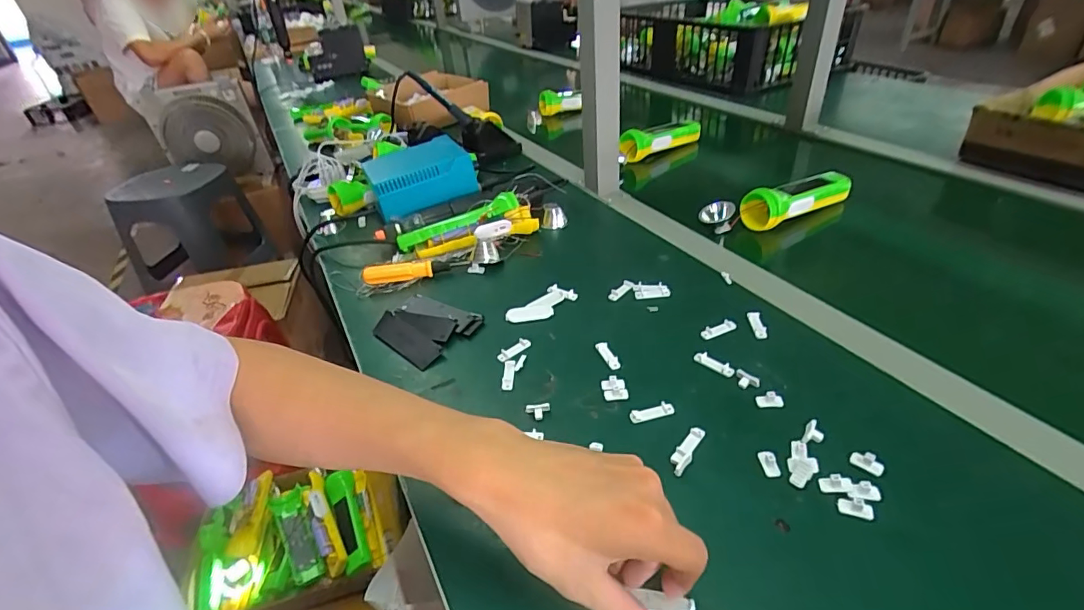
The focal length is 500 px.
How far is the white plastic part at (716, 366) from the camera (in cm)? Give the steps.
Edges: (695, 354), (734, 375)
True span ≈ 4.0 cm
Span in the image = √((734 − 695)² + (375 − 354)²) = 44 px
Distance = focal length × true span / span in the image = 500 × 4.0 / 44 = 45.5 cm
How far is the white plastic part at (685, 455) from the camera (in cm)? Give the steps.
Edges: (702, 429), (673, 473)
True span ≈ 4.0 cm
Span in the image = √((702 − 673)² + (473 − 429)²) = 53 px
Distance = focal length × true span / span in the image = 500 × 4.0 / 53 = 37.7 cm
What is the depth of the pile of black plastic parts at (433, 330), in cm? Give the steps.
Edges: (373, 333), (483, 317)
True span ≈ 11.7 cm
Span in the image = √((483 − 373)² + (333 − 317)²) = 111 px
Distance = focal length × true span / span in the image = 500 × 11.7 / 111 = 52.7 cm
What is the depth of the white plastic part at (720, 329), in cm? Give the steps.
Edges: (700, 336), (735, 322)
True span ≈ 3.7 cm
Span in the image = √((735 − 700)² + (336 − 322)²) = 38 px
Distance = focal length × true span / span in the image = 500 × 3.7 / 38 = 48.7 cm
